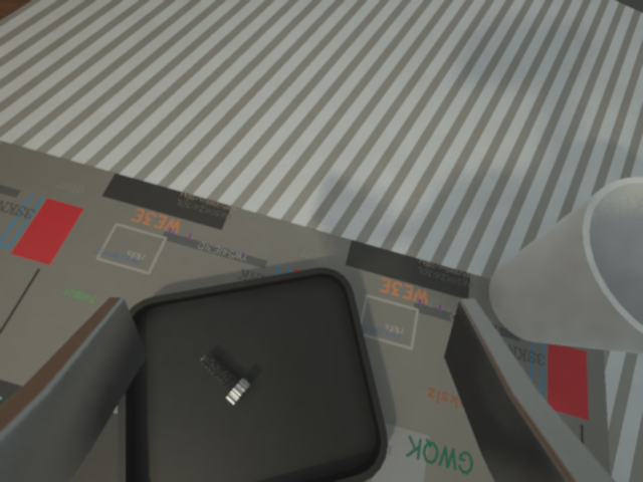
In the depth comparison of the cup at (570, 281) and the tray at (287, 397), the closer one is the cup.
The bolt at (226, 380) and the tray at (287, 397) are 3.7 centimeters apart.
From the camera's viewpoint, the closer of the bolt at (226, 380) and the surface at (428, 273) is the bolt at (226, 380).
